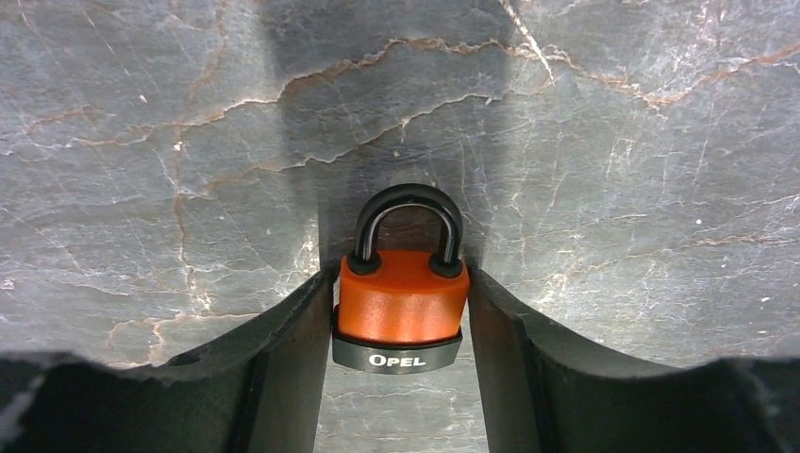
> With y measured upward from the image's bottom edge, is the y of the black shackle less than the y of the padlock?
no
> Scanning this photo from top to bottom, which do you reach first, the black shackle or the padlock?
the black shackle
